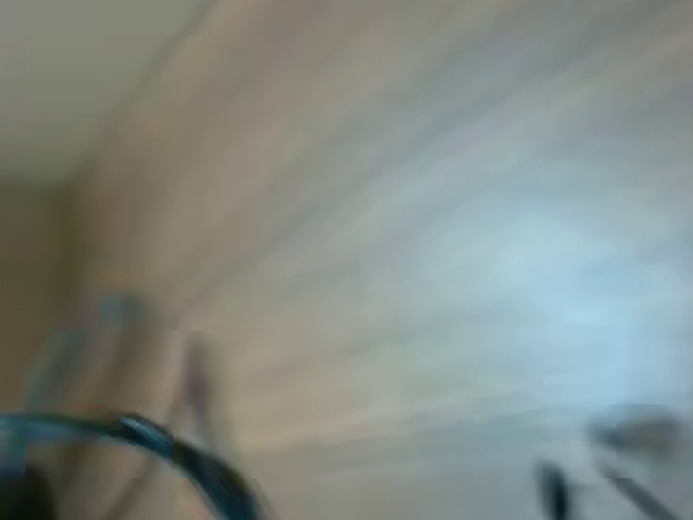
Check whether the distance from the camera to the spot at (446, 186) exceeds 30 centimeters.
yes

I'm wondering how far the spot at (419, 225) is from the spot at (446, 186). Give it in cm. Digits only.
3.2

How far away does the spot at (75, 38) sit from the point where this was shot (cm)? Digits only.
70.6

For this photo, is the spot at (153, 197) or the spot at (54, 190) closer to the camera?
spot at (153, 197)

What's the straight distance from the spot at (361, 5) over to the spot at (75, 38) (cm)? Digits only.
34.6

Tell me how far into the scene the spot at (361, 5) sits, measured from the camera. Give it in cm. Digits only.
48.6

